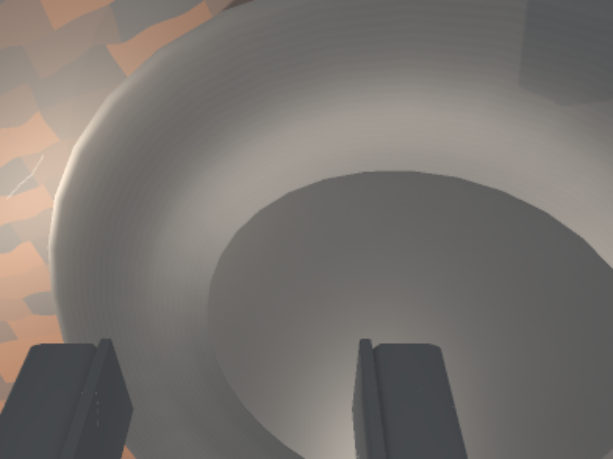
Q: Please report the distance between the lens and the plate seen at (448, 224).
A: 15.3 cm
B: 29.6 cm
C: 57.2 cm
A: A
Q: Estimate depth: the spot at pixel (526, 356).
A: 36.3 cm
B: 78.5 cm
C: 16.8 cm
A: C
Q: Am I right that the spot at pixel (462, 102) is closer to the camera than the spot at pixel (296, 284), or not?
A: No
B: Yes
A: B
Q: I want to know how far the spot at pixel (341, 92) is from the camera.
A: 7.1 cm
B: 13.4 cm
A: B
